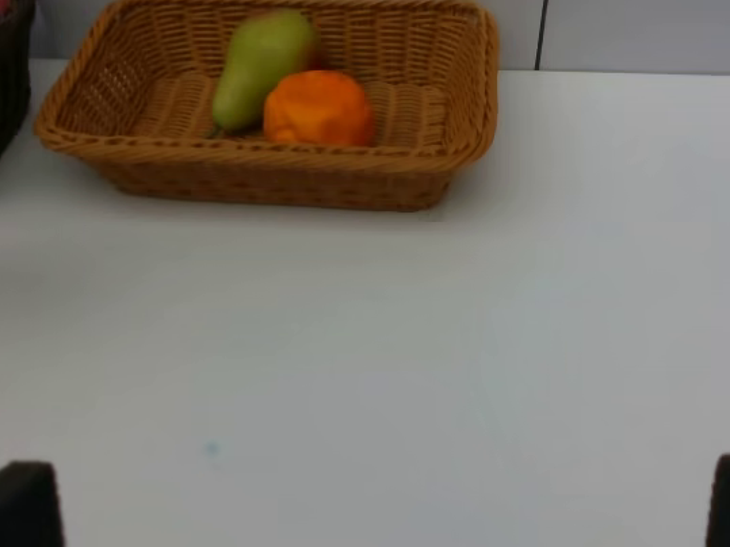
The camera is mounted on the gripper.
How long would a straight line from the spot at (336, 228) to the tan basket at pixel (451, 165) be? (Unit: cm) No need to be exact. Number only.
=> 10
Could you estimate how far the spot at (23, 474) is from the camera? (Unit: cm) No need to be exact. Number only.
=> 11
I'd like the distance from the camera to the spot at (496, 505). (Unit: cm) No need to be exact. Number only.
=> 41
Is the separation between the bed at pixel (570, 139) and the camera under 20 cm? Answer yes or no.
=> no bed visible
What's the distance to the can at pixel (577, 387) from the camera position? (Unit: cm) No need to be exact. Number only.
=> not in the image
